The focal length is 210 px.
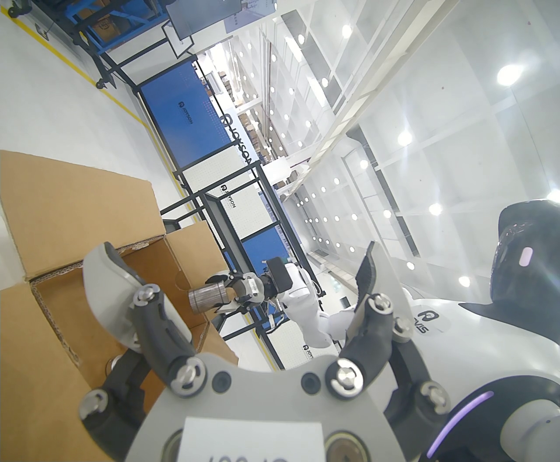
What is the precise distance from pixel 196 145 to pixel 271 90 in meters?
4.576

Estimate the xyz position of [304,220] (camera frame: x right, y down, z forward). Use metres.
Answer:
(1.295, -0.513, 7.493)

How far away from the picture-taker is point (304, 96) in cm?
601.3

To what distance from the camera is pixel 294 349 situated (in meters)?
3.274

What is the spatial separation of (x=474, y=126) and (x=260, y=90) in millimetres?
5425

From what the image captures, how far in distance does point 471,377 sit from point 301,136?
742.2 centimetres

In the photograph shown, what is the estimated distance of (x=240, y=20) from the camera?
2.772 metres

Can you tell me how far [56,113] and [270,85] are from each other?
632.7 centimetres

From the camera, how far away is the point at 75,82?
5.551 feet

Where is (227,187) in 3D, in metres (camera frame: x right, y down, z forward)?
(-0.613, -0.726, 3.193)

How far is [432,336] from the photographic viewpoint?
1.106 feet

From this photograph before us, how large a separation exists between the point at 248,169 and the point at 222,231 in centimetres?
35.4

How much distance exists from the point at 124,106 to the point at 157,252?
299.9 centimetres

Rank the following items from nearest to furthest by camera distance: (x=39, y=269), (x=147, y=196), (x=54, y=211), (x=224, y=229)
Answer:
(x=39, y=269)
(x=54, y=211)
(x=147, y=196)
(x=224, y=229)

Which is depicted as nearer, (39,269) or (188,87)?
(39,269)

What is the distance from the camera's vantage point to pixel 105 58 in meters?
2.278

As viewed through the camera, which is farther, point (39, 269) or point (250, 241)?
point (250, 241)

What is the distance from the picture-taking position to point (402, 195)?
560.3 cm

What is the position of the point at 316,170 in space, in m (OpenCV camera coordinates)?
(1.678, -2.240, 7.282)

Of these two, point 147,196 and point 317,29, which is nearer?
point 147,196

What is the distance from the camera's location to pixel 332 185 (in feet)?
23.164

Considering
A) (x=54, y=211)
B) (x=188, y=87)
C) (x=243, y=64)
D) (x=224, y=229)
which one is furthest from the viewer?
(x=243, y=64)

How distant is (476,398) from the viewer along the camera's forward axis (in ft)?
0.837
